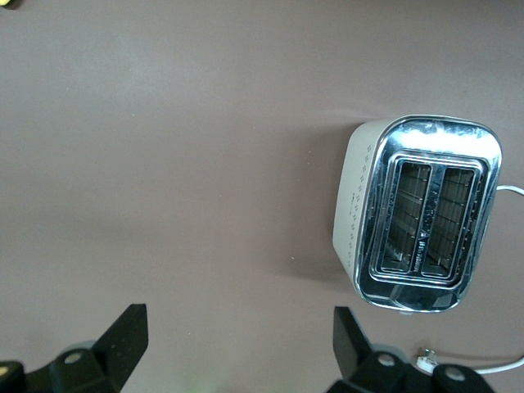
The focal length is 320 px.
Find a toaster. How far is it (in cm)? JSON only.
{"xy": [419, 179], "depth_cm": 40.1}
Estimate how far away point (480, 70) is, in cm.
52.0
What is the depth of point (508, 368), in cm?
61.5
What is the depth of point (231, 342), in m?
0.626
